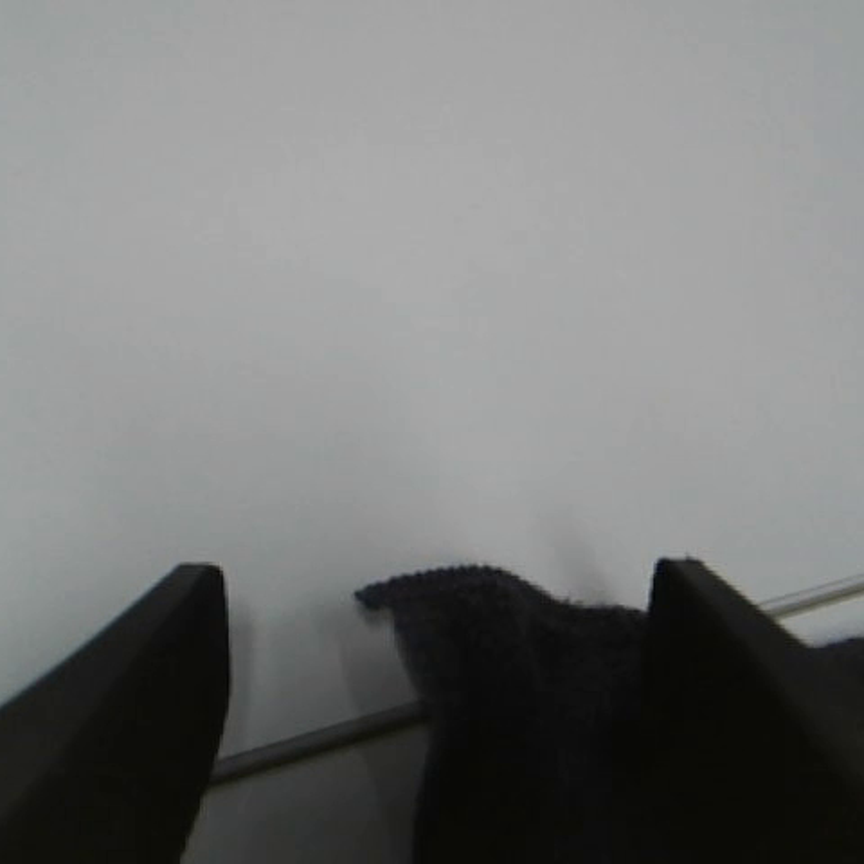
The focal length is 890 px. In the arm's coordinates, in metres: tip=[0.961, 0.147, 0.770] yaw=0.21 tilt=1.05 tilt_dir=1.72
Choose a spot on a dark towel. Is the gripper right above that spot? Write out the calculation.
Dark towel: at (524, 675)
Where the gripper would land: (407, 717)
Error right in the picture ~ 0.019 m
Error up in the picture ~ 0.005 m
Picture right, in the arm's axes = (cos(yaw), sin(yaw)) = (cos(0.21), sin(0.21)) = (0.978, 0.208)
Picture up, in the arm's axes = (-sin(yaw), cos(yaw)) = (-0.208, 0.978)
Move = error right * picture right + error up * picture up = 0.019 * (0.978, 0.208) + 0.005 * (-0.208, 0.978) = (0.018, 0.009) m
Goal = tip + move = (0.961, 0.147) + (0.018, 0.009) = (0.979, 0.156) m
Length of the move = sqrt(0.018**2 + 0.009**2) = 0.02012 m
Lined up (within 0.02 m)? 0.02012 >= 0.02, so no
